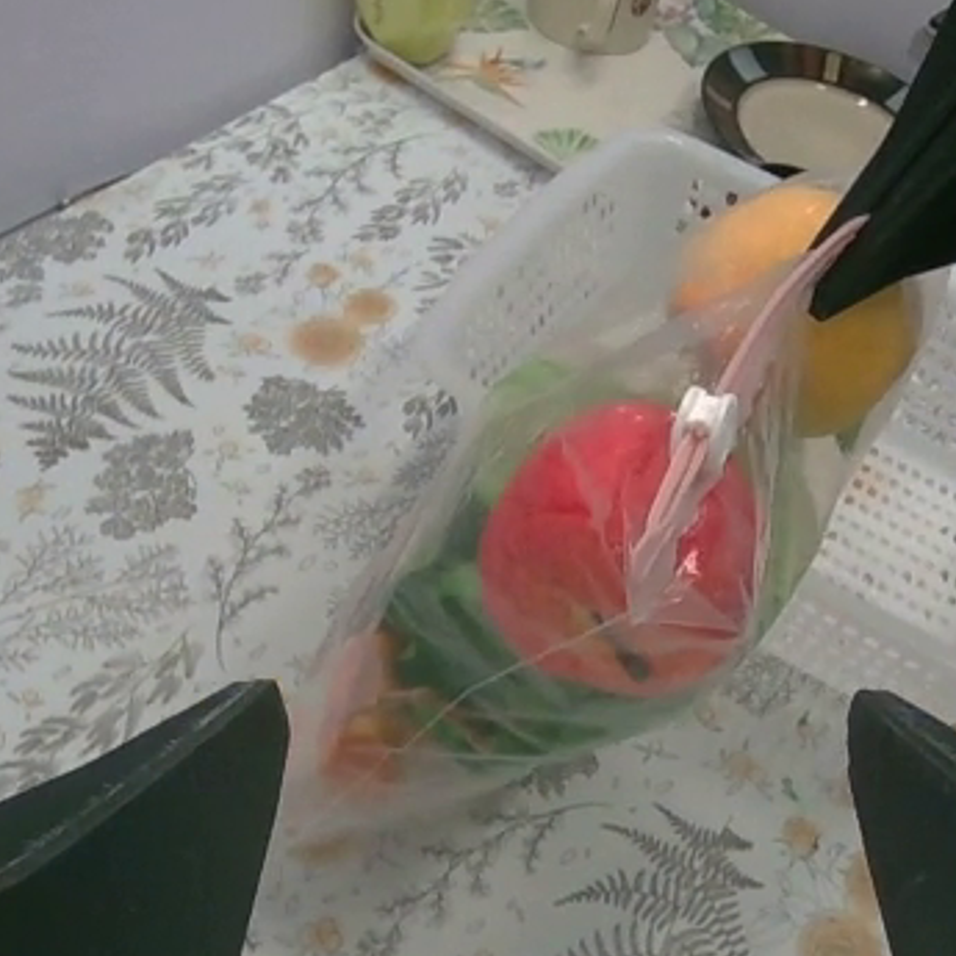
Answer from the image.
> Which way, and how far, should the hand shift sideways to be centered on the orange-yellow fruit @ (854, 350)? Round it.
Looks like 0.08m right.
